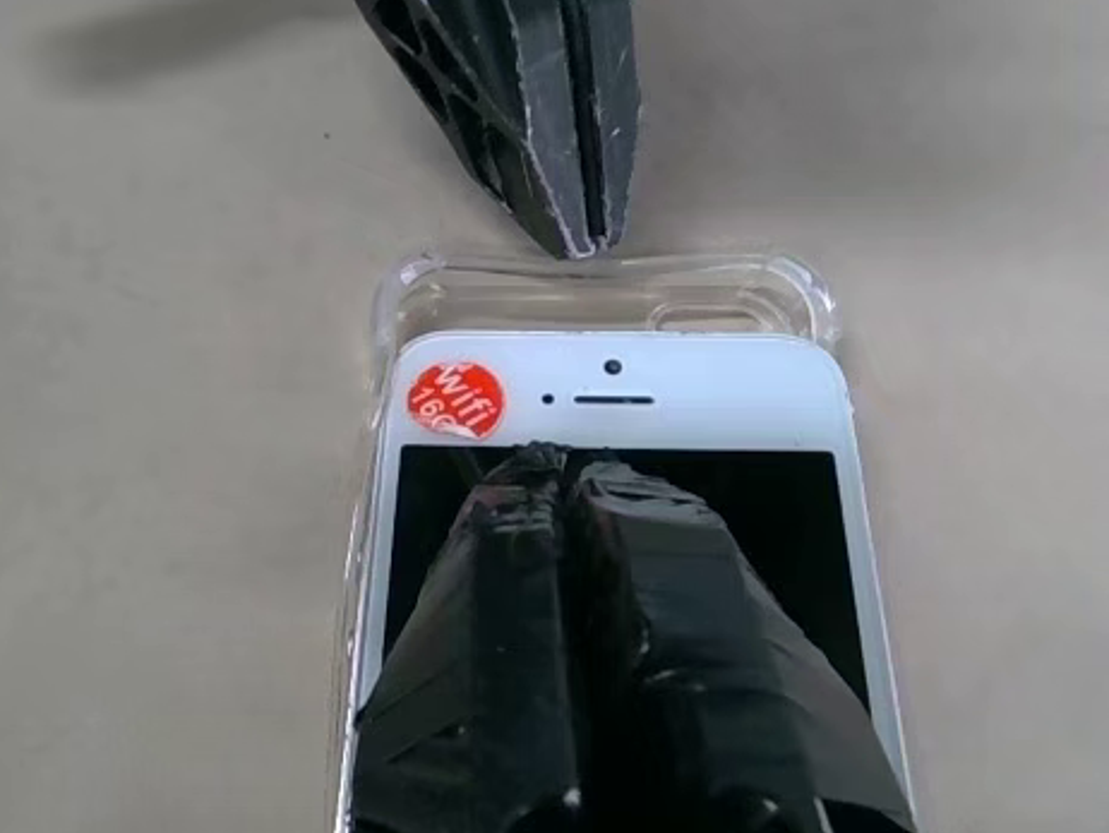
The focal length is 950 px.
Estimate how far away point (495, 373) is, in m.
0.115
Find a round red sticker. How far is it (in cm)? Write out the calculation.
Location: (454, 397)
Endpoints: (409, 400), (502, 400)
Span in the image = 502 - 409 = 93 px
True span ~ 1.1 cm
Depth = focal length * true span / span in the image = 950 * 1.1 / 93 = 11.2 cm
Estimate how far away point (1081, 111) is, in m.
0.137
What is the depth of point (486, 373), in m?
0.115
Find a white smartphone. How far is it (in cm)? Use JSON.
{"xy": [735, 416], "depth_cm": 11.4}
